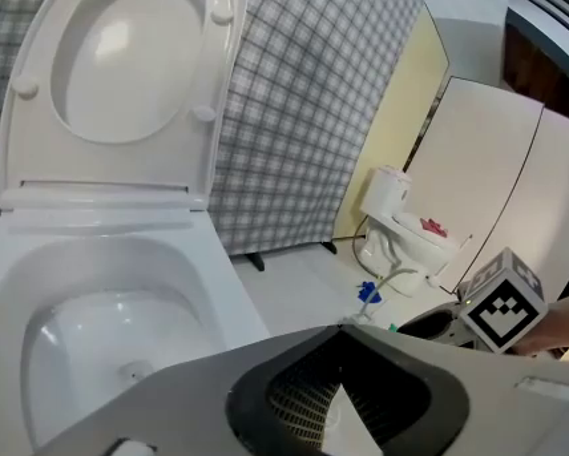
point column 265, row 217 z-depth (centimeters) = 92
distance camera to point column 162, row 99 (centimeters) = 28
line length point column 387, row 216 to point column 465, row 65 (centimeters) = 247
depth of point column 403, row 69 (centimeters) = 86
